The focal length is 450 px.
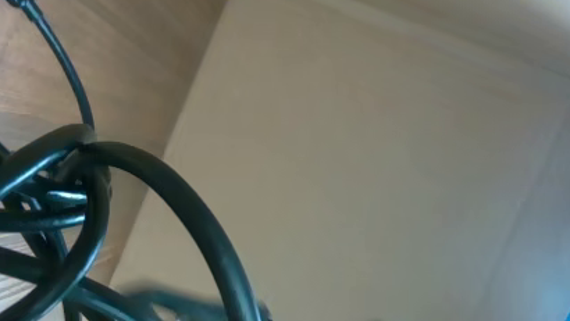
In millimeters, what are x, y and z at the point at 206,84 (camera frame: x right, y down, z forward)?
(-156, -150, 891)

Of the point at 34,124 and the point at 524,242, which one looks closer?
the point at 34,124

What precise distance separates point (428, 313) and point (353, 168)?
0.981 ft

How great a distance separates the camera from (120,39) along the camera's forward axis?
60.1 cm

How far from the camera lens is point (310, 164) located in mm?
864

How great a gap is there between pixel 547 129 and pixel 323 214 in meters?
0.419

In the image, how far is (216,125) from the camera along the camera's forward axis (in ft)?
2.904

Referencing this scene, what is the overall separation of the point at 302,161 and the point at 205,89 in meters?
0.239

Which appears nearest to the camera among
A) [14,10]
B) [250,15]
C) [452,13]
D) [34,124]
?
[14,10]

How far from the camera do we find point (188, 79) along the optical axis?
86.6cm

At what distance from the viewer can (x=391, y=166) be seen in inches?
33.44

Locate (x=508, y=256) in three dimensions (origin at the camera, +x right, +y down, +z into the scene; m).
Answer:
(0.397, 0.172, 0.821)

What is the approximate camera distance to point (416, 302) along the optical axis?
834 mm

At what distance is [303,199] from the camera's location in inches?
33.94

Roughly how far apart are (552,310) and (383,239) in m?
0.316

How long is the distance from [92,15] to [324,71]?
456 millimetres

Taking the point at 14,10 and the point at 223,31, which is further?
the point at 223,31

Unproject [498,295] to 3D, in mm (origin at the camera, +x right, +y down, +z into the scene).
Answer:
(382, 243, 820)

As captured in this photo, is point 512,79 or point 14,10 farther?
point 512,79

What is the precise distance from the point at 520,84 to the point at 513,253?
0.989 feet

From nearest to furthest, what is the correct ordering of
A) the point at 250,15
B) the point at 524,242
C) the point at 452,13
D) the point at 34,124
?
1. the point at 34,124
2. the point at 452,13
3. the point at 524,242
4. the point at 250,15

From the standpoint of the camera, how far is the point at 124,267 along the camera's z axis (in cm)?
89.5

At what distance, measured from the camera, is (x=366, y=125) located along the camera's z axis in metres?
0.857
